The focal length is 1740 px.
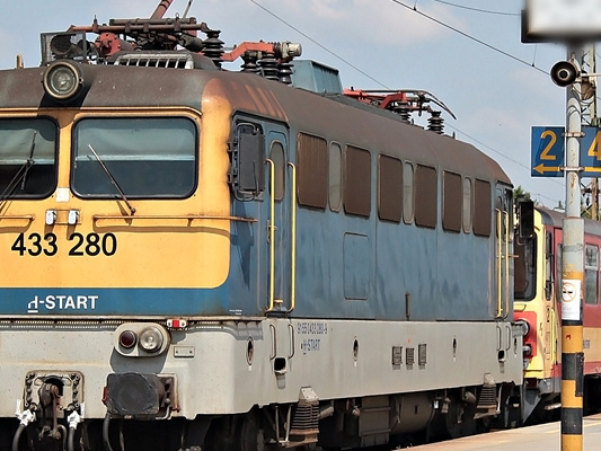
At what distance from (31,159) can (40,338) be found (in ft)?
5.09

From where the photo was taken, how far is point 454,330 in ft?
66.9

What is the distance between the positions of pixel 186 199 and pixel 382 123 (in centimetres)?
479

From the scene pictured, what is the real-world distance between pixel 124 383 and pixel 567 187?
12.3ft

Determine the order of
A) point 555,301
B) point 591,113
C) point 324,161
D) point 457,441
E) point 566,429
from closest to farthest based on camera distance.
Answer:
point 566,429 < point 324,161 < point 457,441 < point 555,301 < point 591,113

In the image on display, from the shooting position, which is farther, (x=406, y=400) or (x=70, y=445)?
(x=406, y=400)

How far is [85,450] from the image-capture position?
13988mm

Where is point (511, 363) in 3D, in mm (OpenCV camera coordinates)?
(2761, 1808, 22811)

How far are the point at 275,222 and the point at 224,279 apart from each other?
1.21 metres

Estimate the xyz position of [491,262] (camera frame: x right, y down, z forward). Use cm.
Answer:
(241, 46, 2200)

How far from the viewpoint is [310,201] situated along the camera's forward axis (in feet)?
52.5

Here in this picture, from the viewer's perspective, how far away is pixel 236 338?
14007mm

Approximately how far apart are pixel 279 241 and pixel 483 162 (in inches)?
290

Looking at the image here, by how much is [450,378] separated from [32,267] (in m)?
7.20

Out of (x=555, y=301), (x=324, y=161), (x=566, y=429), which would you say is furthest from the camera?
(x=555, y=301)

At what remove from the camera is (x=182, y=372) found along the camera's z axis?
13.8 m

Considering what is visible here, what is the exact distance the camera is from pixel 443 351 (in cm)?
1998

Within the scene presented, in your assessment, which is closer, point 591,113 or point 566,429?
point 566,429

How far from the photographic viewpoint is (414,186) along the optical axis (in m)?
19.1

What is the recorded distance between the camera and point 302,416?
52.0 feet

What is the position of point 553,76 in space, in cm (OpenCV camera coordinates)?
(196, -116, 1344)

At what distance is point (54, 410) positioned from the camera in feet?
45.7

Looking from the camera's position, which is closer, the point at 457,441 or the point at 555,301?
the point at 457,441
